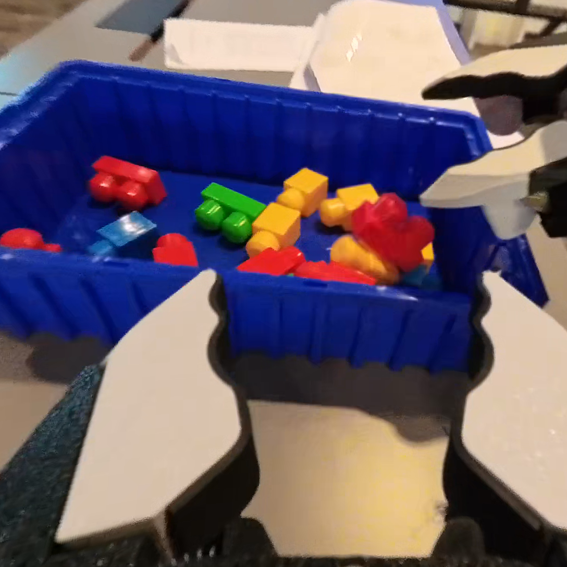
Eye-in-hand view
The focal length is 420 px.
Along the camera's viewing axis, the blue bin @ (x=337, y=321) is 0.293 m out.
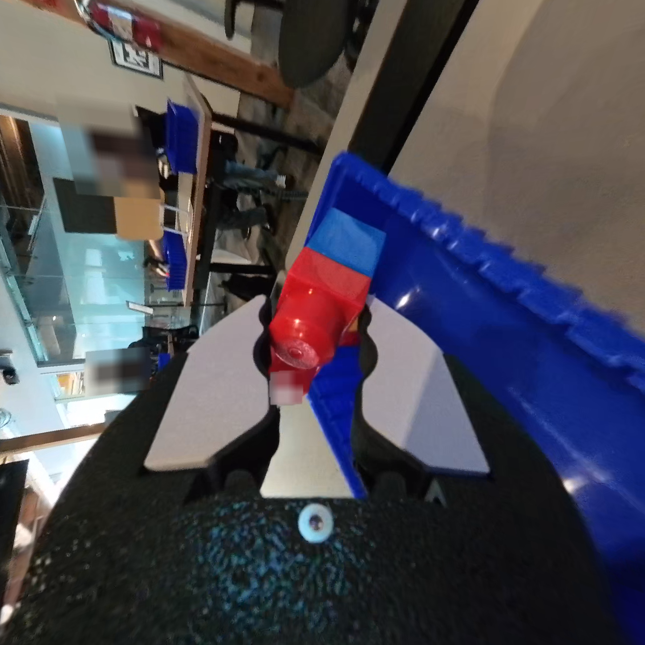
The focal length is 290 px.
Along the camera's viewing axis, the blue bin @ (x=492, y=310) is 0.288 m out.
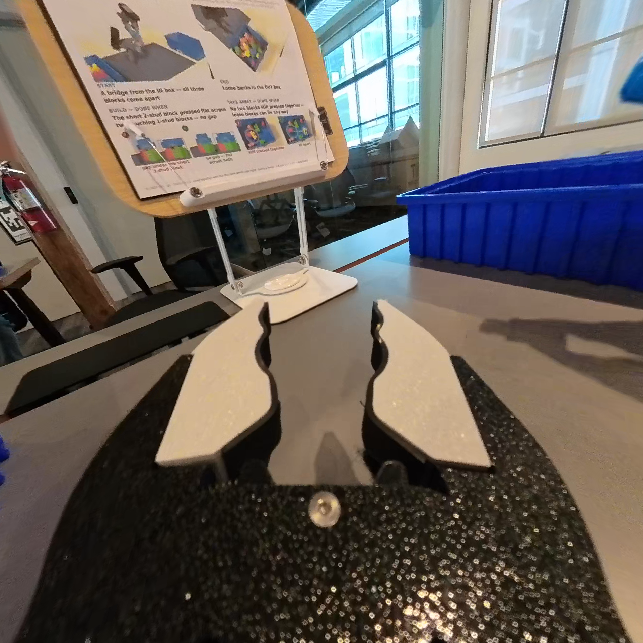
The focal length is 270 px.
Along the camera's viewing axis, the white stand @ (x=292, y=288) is 0.430 m out.
